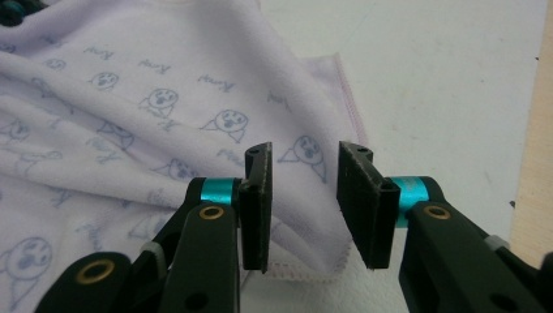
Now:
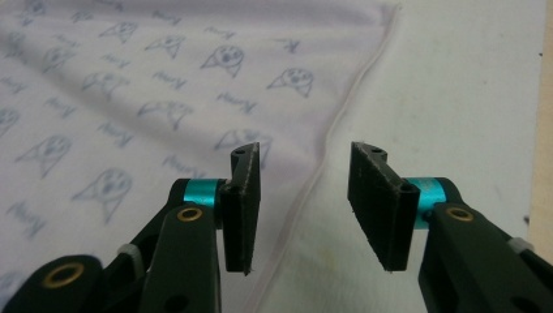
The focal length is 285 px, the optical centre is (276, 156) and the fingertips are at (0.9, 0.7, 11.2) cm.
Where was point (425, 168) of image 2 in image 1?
[421, 155]
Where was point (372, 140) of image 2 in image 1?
[374, 128]
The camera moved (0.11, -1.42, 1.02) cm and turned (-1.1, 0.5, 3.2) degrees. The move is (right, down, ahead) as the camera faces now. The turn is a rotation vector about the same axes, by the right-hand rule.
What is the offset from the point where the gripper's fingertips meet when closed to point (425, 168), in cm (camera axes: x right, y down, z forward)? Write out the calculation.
Match in image 1: (421, 155)
Lens distortion: small
Without the rotation = (421, 155) rotated by (1.1, -0.5, -3.2) degrees = (418, 142)
Shift in y = 142 - 168 = -26 px
Pixels from centre = 142 - 156 = -14 px
Depth = (focal length × move down - pixels from centre × move ahead) / shift = (285 × (-1.42) - (-14) × 1.02) / (-26) = (-404.7 - (-14.28)) / (-26) = -390.42 / (-26) = 15.0 cm
Right of the camera = (x - centre x) × depth / focal length = (425 - 276) × 15.0 / 285 = 7.8 cm
Down from the camera = (y - centre y) × depth / focal length = (168 - 156) × 15.0 / 285 = 0.6 cm
Offset = (right, down, depth) - fingertips = (7.8, 0.6, 15.0) - (0.9, 0.7, 11.2) = (6.9, -0.1, 3.8) cm
Between the fingers? no
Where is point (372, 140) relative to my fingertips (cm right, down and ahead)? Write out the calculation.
Match in image 1: (374, 128)
Lens distortion: small
Without the rotation = (374, 128) rotated by (1.1, -0.5, -3.2) degrees = (370, 117)
Shift in y = 117 - 140 = -23 px
Pixels from centre = 117 - 156 = -39 px
Depth = (focal length × move down - pixels from centre × move ahead) / shift = (285 × (-1.42) - (-39) × 1.02) / (-23) = (-404.7 - (-39.78)) / (-23) = -364.92 / (-23) = 15.9 cm
Right of the camera = (x - centre x) × depth / focal length = (372 - 276) × 15.9 / 285 = 5.4 cm
Down from the camera = (y - centre y) × depth / focal length = (140 - 156) × 15.9 / 285 = -0.9 cm
Offset = (right, down, depth) - fingertips = (5.4, -0.9, 15.9) - (0.9, 0.7, 11.2) = (4.5, -1.6, 4.7) cm
Between the fingers? no
